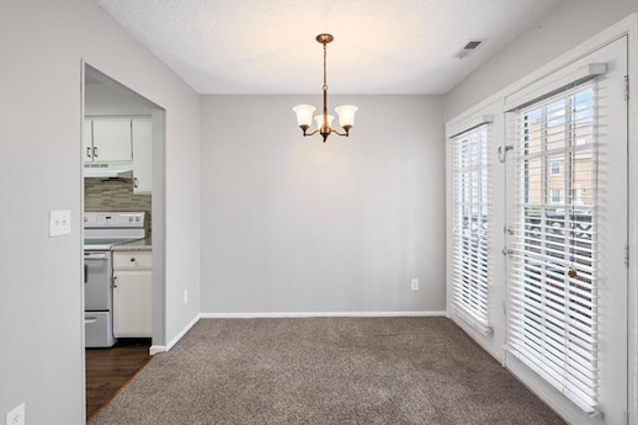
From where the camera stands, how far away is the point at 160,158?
3.05 m

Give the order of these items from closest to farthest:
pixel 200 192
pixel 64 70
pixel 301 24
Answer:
pixel 64 70
pixel 301 24
pixel 200 192

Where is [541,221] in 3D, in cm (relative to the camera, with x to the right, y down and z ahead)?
(142, 5, 223)

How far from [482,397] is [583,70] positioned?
6.81 feet

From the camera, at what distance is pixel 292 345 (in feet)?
10.5

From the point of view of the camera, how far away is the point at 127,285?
322 centimetres

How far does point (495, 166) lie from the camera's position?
277 cm

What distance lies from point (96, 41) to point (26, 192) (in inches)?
41.2

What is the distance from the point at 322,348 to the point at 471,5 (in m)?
2.83

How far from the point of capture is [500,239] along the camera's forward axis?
2.75 metres

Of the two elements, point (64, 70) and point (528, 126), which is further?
point (528, 126)

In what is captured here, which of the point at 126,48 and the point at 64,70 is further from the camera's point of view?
the point at 126,48

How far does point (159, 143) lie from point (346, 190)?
6.40 ft

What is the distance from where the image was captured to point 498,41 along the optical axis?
99.4 inches

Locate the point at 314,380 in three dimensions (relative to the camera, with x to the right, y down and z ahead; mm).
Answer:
(-32, 1223, 2611)

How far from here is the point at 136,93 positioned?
99.3 inches

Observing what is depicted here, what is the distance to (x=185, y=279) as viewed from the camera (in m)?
3.52

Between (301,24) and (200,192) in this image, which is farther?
(200,192)

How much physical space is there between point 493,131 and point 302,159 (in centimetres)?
193

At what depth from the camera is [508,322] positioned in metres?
2.68

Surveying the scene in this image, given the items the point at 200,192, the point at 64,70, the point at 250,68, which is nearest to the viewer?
the point at 64,70

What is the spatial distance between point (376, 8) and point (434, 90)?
1904 mm

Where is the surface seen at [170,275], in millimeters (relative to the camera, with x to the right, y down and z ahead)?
(-1342, 562, 3171)
